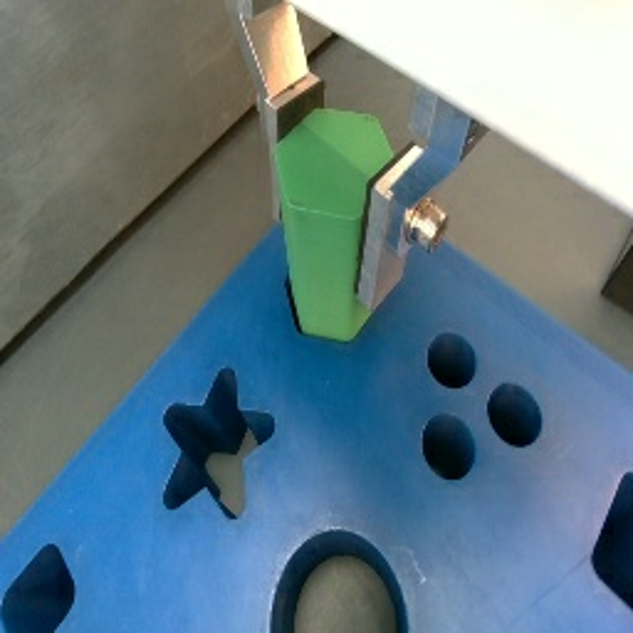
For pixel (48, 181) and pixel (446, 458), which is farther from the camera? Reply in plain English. Pixel (48, 181) is deeper.
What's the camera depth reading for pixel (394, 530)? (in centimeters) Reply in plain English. I'd estimate 13 cm.
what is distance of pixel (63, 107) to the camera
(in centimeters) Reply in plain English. The depth is 24 cm.
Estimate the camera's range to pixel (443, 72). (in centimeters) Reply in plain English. Depth: 7 cm.
